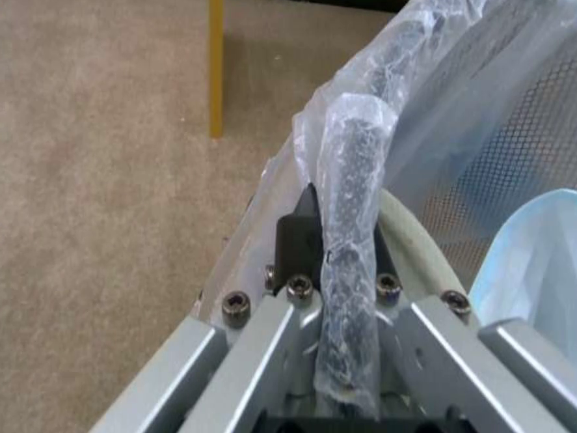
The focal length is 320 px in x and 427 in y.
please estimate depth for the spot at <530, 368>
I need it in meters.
0.068

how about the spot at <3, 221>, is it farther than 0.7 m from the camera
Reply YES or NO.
NO

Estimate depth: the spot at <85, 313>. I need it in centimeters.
43.5

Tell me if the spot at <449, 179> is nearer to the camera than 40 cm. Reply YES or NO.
YES

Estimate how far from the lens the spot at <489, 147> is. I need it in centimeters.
17.3

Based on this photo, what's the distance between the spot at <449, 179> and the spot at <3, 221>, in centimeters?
61.7

